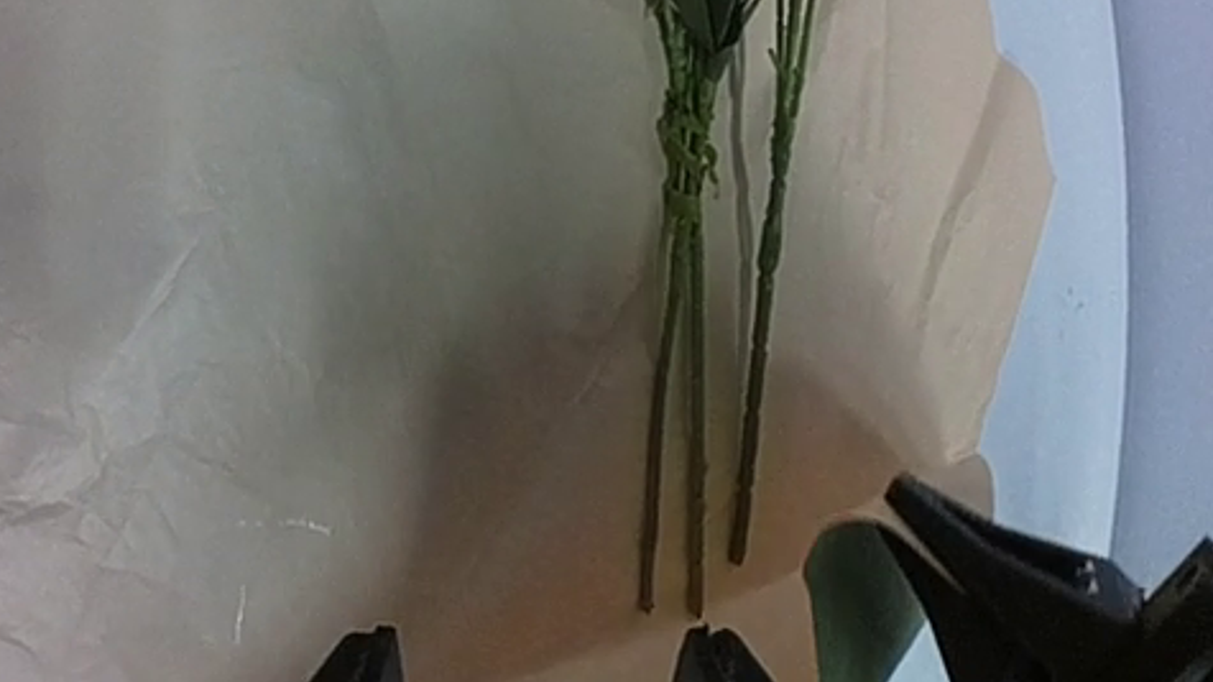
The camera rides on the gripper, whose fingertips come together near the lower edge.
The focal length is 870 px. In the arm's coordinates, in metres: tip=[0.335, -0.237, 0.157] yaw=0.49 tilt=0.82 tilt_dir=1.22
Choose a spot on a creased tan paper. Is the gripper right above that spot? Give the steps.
Creased tan paper: pixel (215, 139)
Where the gripper would land: (196, 449)
Offset right in the image: about 0.004 m
Offset up in the image: about 0.083 m
Image right, in the arm's axes = (cos(yaw), sin(yaw)) = (cos(0.49), sin(0.49)) = (0.882, 0.471)
Image up, in the arm's axes = (-sin(yaw), cos(yaw)) = (-0.471, 0.882)
Move = offset right * image right + offset up * image up = 0.004 * (0.882, 0.471) + 0.083 * (-0.471, 0.882) = (-0.036, 0.075) m
New position = tip + move = (0.335, -0.237) + (-0.036, 0.075) = (0.299, -0.162) m
Length of the move = sqrt((-0.036)^2 + 0.075^2) = 0.083 m
Lined up (within 0.02 m)? 0.083 >= 0.02, so no
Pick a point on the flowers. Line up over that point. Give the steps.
Flowers: pixel (688, 134)
Where the gripper would land: (196, 449)
Offset right in the image: about 0.168 m
Offset up in the image: about 0.098 m
Image right, in the arm's axes = (cos(yaw), sin(yaw)) = (cos(0.49), sin(0.49)) = (0.882, 0.471)
Image up, in the arm's axes = (-sin(yaw), cos(yaw)) = (-0.471, 0.882)
Move = offset right * image right + offset up * image up = 0.168 * (0.882, 0.471) + 0.098 * (-0.471, 0.882) = (0.102, 0.166) m
New position = tip + move = (0.335, -0.237) + (0.102, 0.166) = (0.437, -0.071) m
Length of the move = sqrt(0.102^2 + 0.166^2) = 0.195 m
Lined up to begin with (within 0.02 m)? 0.195 >= 0.02, so no
